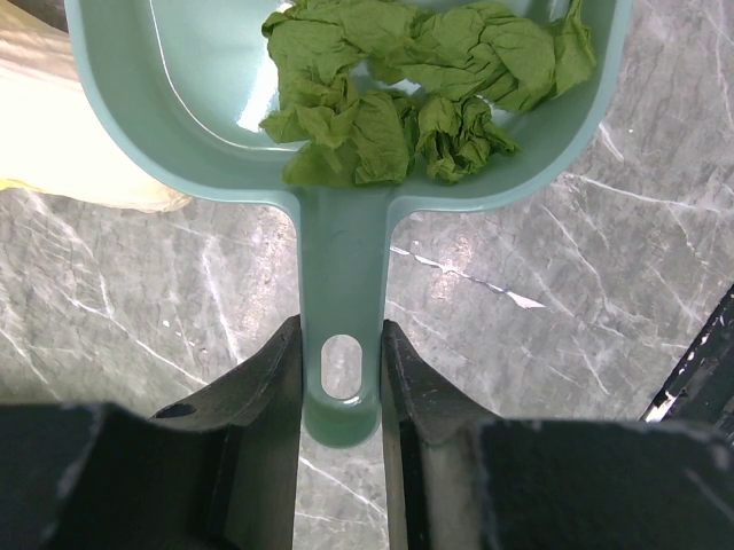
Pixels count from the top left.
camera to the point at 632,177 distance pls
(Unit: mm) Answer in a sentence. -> In this image, the depth of the point at 632,177 is roughly 258 millimeters.
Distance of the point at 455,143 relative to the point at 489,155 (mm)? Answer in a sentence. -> The vector from the point at 489,155 to the point at 455,143 has a length of 11 millimeters.
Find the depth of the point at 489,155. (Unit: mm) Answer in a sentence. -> The image puts the point at 489,155 at a depth of 135 millimeters.
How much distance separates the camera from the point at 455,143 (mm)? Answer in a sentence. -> Looking through the camera, the point at 455,143 is about 131 millimeters away.
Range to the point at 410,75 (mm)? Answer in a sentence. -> From the viewpoint of this photo, the point at 410,75 is 123 millimeters away.
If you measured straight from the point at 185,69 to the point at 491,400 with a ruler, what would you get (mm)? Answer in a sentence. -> distance from the point at 185,69 to the point at 491,400 is roughly 263 millimeters
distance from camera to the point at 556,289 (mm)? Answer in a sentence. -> In this image, the depth of the point at 556,289 is roughly 279 millimeters.
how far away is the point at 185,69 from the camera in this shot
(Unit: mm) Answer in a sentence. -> Judging by eye, the point at 185,69 is 140 millimeters from the camera.
